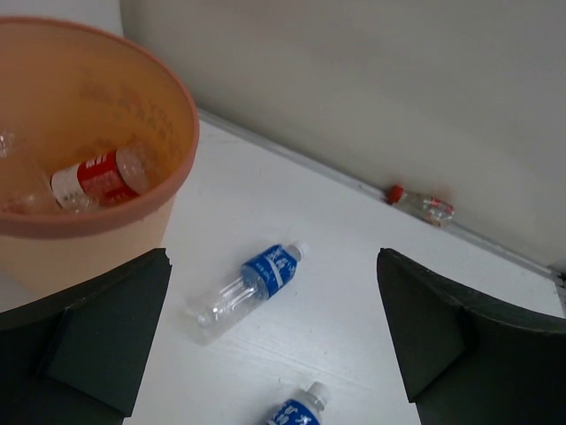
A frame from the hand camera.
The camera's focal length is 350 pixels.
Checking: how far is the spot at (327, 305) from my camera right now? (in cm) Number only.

58.6

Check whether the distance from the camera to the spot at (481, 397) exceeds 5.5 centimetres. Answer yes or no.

Yes.

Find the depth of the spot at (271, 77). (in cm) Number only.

66.1

